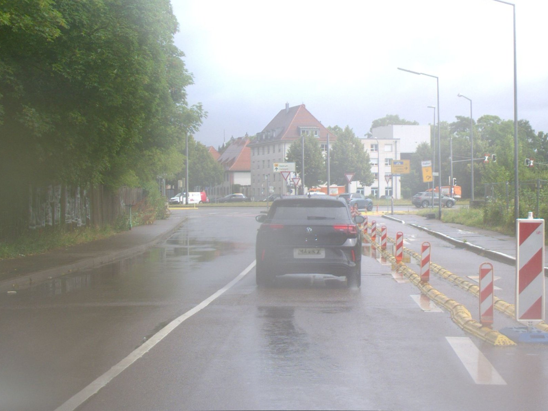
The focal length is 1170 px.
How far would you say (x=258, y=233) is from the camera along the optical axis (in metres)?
18.7

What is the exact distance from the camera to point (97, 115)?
30779 millimetres

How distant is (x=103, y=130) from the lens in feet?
98.9

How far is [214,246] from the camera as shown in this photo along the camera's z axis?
18593 millimetres

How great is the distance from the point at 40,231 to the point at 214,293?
1564 centimetres

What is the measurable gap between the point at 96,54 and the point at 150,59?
1.38m

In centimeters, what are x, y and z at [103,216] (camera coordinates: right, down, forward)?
(-638, 41, 4392)

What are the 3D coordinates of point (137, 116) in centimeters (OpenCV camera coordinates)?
(-374, -241, 3217)

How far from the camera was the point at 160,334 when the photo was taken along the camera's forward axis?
12626 mm

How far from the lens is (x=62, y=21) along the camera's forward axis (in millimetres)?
22877

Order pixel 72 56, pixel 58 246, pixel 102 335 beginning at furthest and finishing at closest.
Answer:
pixel 58 246
pixel 72 56
pixel 102 335

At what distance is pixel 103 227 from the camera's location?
144ft

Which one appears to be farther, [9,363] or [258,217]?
[258,217]

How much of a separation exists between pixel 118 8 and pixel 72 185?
417 inches

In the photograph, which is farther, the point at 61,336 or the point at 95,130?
the point at 95,130

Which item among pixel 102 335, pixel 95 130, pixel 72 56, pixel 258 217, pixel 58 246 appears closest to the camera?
pixel 102 335

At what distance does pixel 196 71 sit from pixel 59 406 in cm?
3488

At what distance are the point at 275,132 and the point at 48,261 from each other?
33.5ft

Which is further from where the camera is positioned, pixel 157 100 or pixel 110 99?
pixel 157 100

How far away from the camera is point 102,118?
93.5ft

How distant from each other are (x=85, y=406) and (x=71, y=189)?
29.3 m

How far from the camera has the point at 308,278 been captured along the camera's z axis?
1881 cm

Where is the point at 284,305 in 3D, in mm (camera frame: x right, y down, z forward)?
(172, 1579, 18682)
